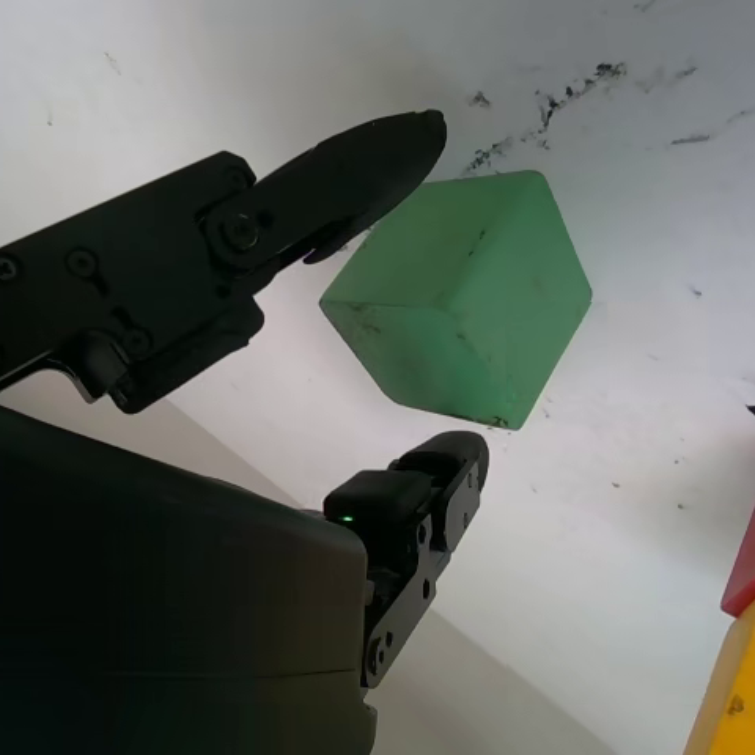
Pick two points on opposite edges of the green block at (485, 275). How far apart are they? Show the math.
Real size ≈ 7.3 cm
Edges: (393, 398), (550, 189)
Size in pixels = √((550 − 393)² + (398 − 189)²) = 261 px
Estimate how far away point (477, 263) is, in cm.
14.4
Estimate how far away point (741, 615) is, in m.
0.171
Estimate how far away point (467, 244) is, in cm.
14.9
